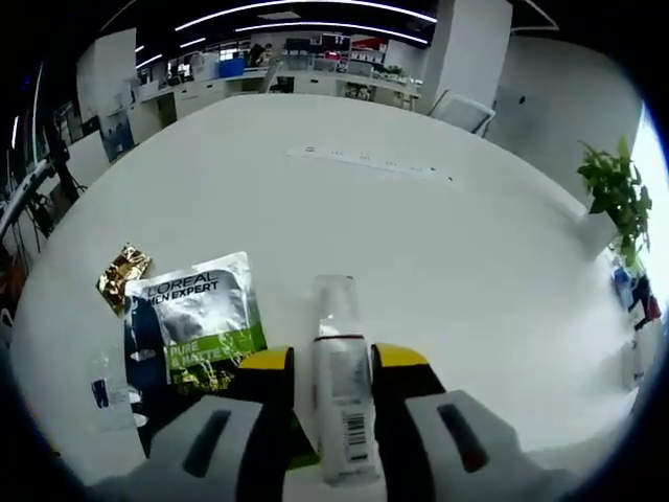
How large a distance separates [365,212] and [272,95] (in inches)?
29.70

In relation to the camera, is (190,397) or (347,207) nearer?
(190,397)

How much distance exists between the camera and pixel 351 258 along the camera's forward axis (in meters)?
0.178

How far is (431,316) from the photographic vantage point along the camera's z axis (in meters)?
0.149

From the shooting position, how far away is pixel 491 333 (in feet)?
0.458

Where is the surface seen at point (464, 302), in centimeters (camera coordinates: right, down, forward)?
(11.1, 4.5, 15.8)

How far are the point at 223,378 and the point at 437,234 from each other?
22.6cm

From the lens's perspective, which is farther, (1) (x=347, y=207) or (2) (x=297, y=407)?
(1) (x=347, y=207)

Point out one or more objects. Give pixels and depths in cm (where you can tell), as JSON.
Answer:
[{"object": "white pump bottle", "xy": [341, 403], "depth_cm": 8.2}, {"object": "gold foil packet", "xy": [122, 275]}, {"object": "small clear sachet", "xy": [110, 387]}, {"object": "table", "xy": [439, 241], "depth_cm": 20.5}]

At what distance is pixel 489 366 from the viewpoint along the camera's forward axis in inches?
4.72

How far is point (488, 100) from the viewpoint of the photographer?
1.571m

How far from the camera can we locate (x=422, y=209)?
0.237m

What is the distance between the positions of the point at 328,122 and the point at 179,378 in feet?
1.619

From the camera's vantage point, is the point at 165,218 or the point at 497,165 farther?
the point at 497,165

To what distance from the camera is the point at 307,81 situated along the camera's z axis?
5.190ft

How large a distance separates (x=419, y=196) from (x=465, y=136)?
61.5cm

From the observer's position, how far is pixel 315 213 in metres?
0.210

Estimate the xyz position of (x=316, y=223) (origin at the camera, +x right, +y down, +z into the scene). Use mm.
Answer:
(-16, -24, 202)
